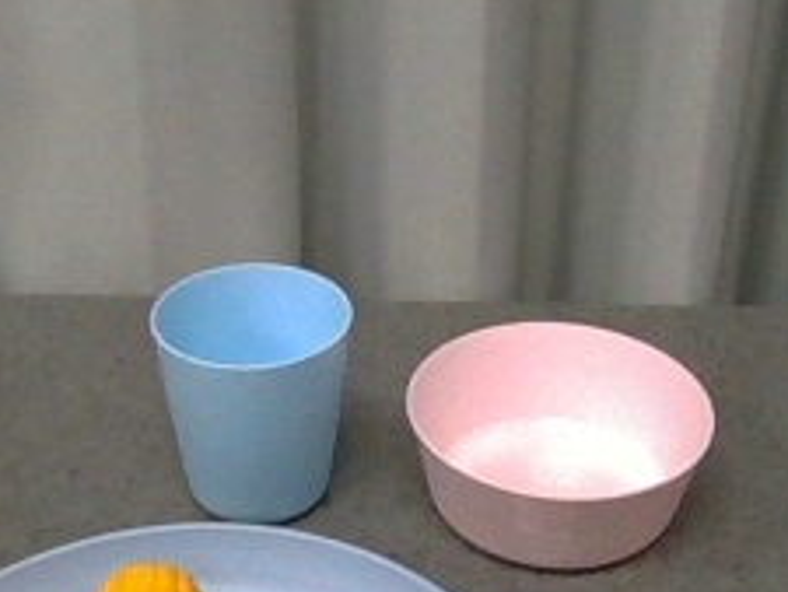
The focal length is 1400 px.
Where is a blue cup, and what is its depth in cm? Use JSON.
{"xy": [250, 338], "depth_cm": 57.0}
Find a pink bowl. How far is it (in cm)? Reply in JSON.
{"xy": [562, 432], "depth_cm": 59.4}
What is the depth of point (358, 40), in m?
0.662
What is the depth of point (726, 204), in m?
0.696
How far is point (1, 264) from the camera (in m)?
0.720
